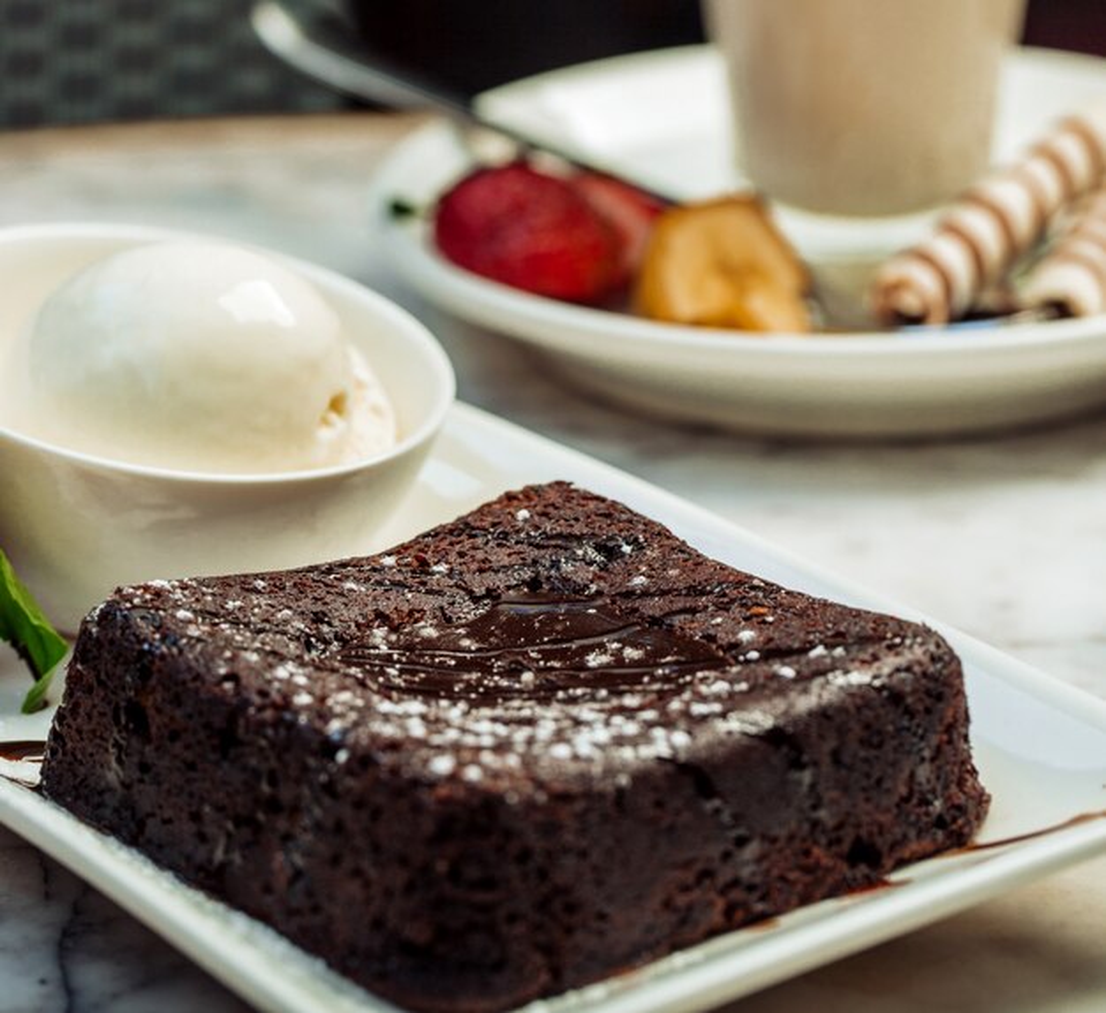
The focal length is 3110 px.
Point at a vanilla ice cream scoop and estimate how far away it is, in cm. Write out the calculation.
Position in the image: (200, 365)
Opposite edges: (27, 340), (387, 400)
Apparent size = √((387 - 27)² + (400 - 340)²) = 365 px
True size ≈ 5.3 cm
Depth = focal length × true size / apparent size = 3110 × 5.3 / 365 = 45.2 cm
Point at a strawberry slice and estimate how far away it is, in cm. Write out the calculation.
Position in the image: (530, 234)
Opposite edges: (440, 198), (624, 271)
Apparent size = √((624 - 440)² + (271 - 198)²) = 198 px
True size ≈ 3.8 cm
Depth = focal length × true size / apparent size = 3110 × 3.8 / 198 = 59.7 cm
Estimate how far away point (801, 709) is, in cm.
37.7
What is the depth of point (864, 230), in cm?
65.1
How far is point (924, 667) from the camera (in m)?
0.388
